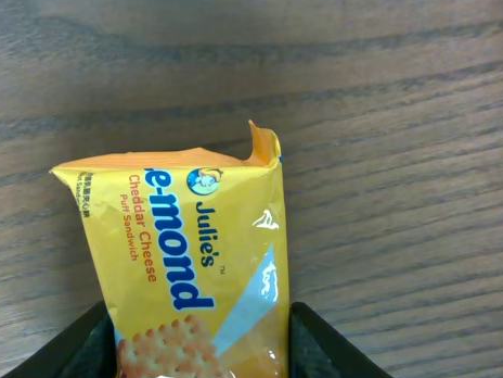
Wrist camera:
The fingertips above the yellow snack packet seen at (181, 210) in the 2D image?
No.
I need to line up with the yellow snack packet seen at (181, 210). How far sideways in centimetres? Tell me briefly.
Probably 0.3 centimeters left.
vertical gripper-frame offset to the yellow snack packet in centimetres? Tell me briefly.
About 3.5 centimeters up.
